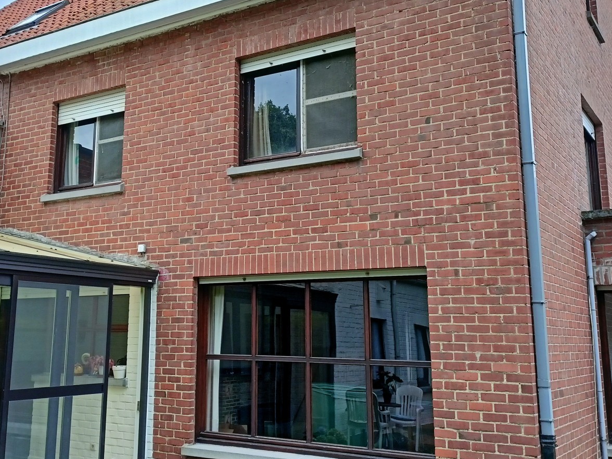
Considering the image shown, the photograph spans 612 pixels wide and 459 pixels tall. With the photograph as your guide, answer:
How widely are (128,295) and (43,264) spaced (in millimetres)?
1460

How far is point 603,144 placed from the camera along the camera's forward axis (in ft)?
36.3

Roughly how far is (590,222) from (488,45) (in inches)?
131

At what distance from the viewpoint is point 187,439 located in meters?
7.84

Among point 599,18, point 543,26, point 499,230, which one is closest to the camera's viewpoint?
point 499,230

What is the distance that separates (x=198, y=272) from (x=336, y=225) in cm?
182

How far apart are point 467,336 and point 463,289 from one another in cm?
41

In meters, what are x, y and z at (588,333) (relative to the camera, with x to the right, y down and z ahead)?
(3.19, 1.17, 8.48)

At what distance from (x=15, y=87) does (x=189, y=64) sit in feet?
10.7

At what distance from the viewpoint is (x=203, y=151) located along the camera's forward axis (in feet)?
26.8

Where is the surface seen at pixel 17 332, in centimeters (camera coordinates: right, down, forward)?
(-276, 99, 657)

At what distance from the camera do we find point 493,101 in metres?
6.56

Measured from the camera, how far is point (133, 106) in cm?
886

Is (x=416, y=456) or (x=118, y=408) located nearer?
(x=416, y=456)

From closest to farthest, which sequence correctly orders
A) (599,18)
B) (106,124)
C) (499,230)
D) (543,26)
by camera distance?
(499,230) → (543,26) → (106,124) → (599,18)

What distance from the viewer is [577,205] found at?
28.8 ft

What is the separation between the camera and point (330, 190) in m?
7.26

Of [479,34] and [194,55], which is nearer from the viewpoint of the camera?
[479,34]

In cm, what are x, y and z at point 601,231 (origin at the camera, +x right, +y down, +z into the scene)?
(357, 1, 899)

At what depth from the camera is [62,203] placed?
9.24 meters

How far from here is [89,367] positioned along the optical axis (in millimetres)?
7400

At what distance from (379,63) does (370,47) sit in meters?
0.21

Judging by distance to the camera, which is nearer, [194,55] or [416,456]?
[416,456]
